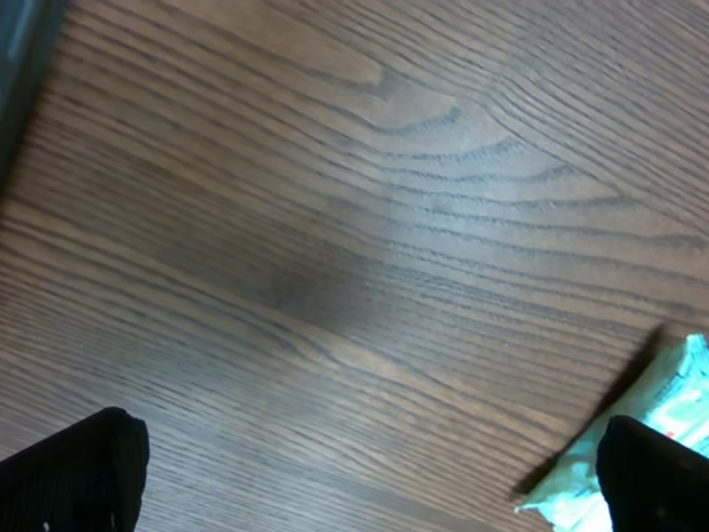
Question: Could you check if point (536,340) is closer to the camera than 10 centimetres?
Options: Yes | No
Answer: No

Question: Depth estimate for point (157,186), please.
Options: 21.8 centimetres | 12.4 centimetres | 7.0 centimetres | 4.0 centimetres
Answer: 21.8 centimetres

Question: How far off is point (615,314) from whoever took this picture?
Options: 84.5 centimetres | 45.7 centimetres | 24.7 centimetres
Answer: 24.7 centimetres

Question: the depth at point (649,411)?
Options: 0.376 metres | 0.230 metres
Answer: 0.230 metres

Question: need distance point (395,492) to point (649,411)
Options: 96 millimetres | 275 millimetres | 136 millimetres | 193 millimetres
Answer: 136 millimetres

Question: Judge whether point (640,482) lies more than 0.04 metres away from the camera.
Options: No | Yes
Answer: Yes

